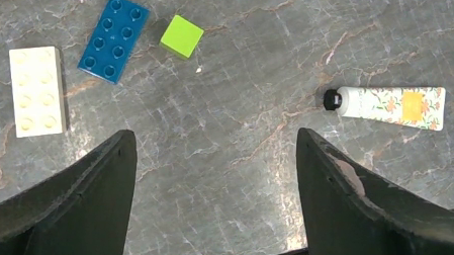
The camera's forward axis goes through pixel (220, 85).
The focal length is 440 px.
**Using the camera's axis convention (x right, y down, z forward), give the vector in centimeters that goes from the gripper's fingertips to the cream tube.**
[16.1, 0.0, 21.9]

